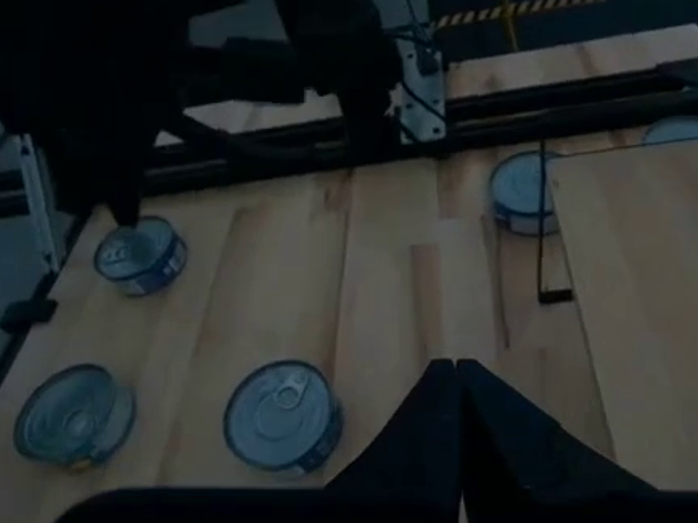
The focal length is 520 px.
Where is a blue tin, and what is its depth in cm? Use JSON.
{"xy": [140, 255], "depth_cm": 52.4}
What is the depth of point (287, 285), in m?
0.51
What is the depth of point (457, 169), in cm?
56.4
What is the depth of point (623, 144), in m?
0.54
